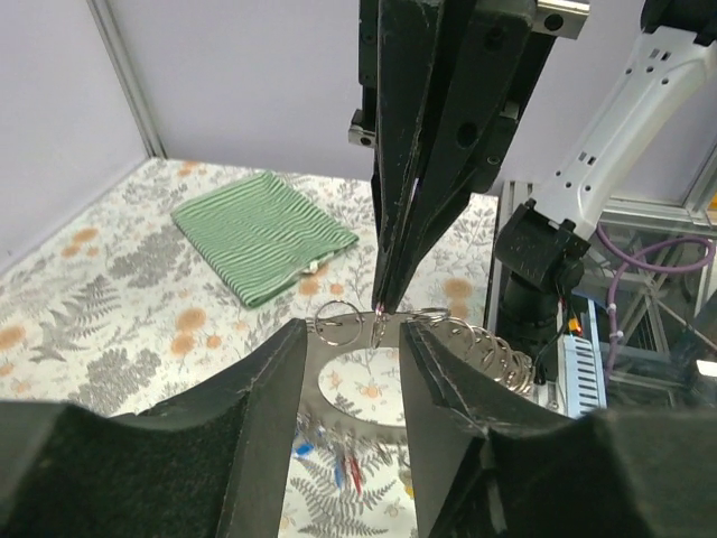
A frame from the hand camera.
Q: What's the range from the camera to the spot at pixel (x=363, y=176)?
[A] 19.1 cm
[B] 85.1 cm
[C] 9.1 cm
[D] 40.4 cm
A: B
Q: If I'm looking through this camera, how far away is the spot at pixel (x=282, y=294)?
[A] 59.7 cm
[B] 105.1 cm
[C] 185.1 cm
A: A
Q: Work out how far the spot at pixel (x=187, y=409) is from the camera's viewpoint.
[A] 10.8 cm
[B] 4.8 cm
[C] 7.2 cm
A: C
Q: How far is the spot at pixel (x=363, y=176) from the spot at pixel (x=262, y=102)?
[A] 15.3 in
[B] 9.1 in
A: B
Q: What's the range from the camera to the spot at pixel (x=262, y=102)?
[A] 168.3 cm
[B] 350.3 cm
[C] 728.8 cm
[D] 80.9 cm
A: D
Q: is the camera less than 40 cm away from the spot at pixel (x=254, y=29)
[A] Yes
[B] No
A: B
